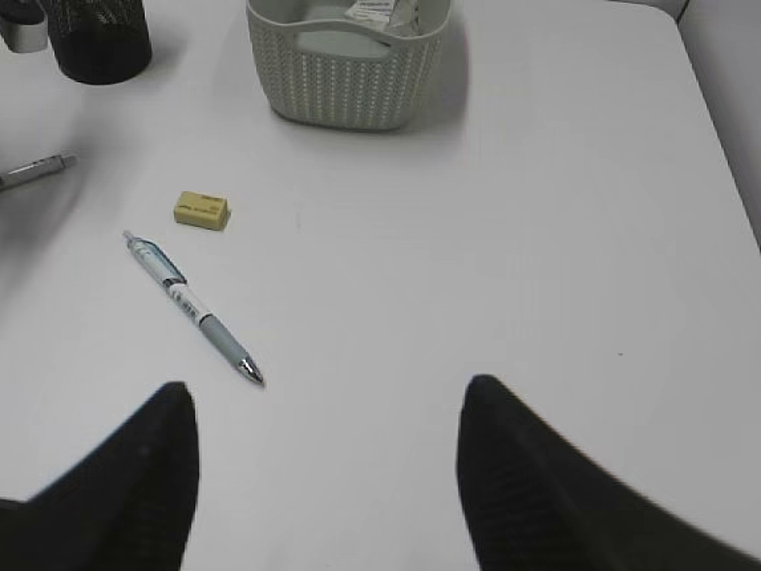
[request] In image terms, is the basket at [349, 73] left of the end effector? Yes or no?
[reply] No
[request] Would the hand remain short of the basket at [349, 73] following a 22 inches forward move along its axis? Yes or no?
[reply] No
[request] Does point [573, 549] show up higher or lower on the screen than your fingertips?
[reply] Lower
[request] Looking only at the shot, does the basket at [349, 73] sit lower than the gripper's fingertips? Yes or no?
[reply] No
